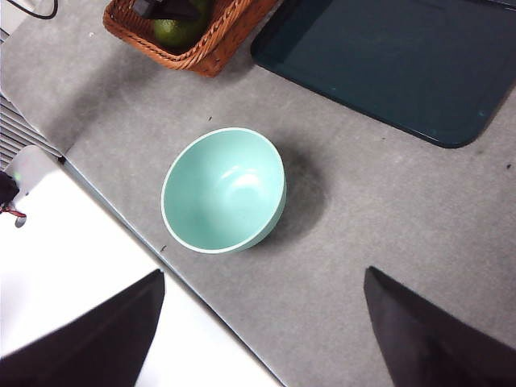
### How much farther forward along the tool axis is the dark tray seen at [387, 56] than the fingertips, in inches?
about 11.5 inches

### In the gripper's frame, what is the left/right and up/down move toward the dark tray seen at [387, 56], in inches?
right by 4.9 inches / up by 2.6 inches

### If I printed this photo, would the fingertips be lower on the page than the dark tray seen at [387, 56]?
yes

